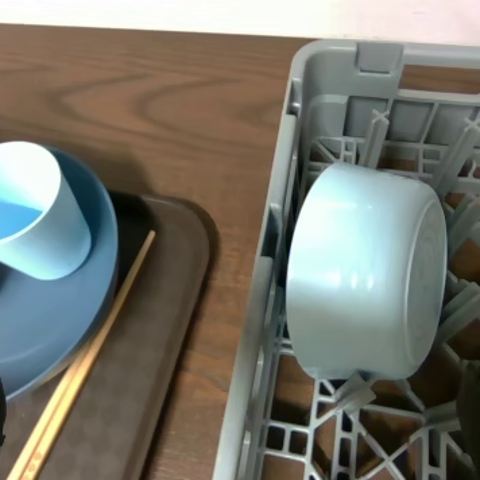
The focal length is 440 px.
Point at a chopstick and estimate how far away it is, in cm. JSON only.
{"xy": [46, 430], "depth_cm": 28.1}
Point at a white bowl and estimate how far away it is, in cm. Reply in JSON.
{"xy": [367, 258], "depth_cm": 18.3}
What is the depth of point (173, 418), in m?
0.28
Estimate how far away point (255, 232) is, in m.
0.34
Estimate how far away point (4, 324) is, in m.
0.32
